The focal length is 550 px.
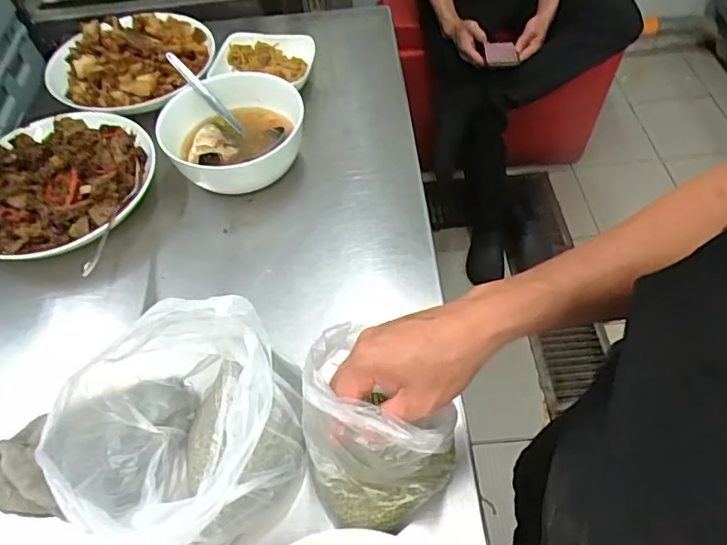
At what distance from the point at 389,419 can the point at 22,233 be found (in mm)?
502

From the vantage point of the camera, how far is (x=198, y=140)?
723mm

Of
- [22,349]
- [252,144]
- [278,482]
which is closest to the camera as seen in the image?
[278,482]

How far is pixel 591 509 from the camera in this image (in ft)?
0.999

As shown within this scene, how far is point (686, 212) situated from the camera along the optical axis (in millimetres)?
381

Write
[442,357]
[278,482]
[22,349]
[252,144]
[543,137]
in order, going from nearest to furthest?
[442,357]
[278,482]
[22,349]
[252,144]
[543,137]

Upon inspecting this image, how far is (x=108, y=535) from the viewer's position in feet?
1.379

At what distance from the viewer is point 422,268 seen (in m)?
0.649

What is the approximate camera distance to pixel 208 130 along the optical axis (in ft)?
2.440

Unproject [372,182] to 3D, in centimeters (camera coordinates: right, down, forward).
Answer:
(1.2, -11.8, 72.2)

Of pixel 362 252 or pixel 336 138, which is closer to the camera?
pixel 362 252

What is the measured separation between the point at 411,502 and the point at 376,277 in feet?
0.866

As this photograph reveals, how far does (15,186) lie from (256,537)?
0.514m

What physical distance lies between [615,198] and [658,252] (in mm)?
1696

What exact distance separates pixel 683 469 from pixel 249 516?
350 millimetres

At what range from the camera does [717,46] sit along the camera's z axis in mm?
2196

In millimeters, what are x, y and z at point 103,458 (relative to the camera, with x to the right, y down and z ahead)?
(-225, 161, 476)

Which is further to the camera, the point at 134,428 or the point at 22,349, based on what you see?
the point at 22,349

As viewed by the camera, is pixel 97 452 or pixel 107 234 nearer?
pixel 97 452

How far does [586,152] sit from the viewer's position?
6.098ft

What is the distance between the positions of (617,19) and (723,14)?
1.382m

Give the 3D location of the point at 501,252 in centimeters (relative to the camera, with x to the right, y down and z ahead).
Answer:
(40.0, -5.6, 159.1)

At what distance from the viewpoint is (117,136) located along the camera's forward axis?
2.389 feet
